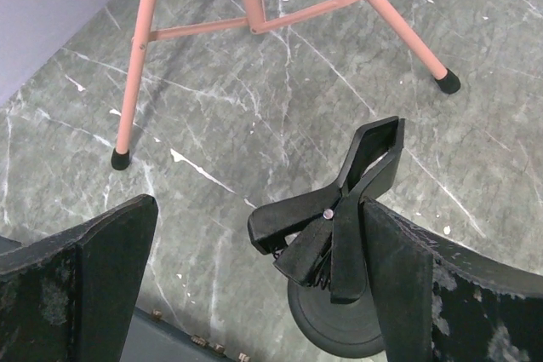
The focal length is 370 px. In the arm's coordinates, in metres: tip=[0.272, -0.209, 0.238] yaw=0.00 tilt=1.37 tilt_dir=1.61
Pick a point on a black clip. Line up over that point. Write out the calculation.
Black clip: at (320, 260)
Where the gripper would land: (260, 210)
Error right in the picture ≈ 0.024 m
Error up in the picture ≈ -0.022 m
Picture right, in the arm's axes = (cos(yaw), sin(yaw)) = (cos(0.00), sin(0.00)) = (1.000, 0.000)
Picture up, in the arm's axes = (-sin(yaw), cos(yaw)) = (0.000, 1.000)
Move = error right · picture right + error up · picture up = 0.024 · (1.000, 0.000) + (-0.022) · (0.000, 1.000) = (0.024, -0.022) m
Target = tip + move = (0.272, -0.209) + (0.024, -0.022) = (0.296, -0.231) m
Length of the move = √(0.024² + (-0.022)²) = 0.033 m
Already lined up (within 0.02 m)? 0.033 ≥ 0.02, so no
